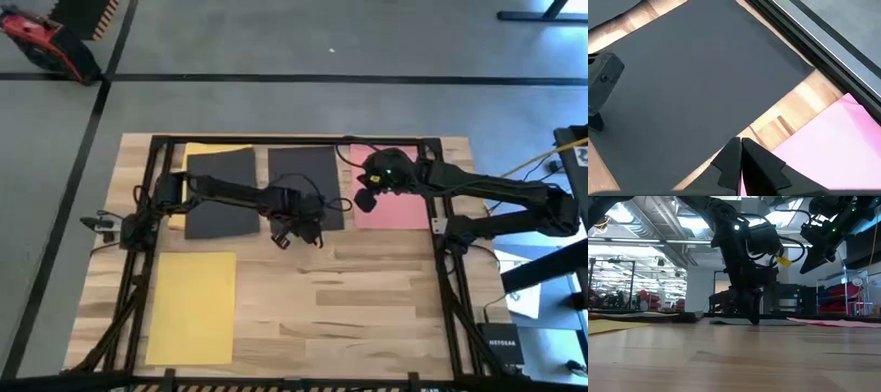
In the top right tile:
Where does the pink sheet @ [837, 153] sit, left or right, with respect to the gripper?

From the hand's current position, the pink sheet @ [837, 153] is to the right.

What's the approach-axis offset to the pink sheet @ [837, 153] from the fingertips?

Only counting the approach direction, the pink sheet @ [837, 153] is forward of the fingertip plane by 0.129 m.

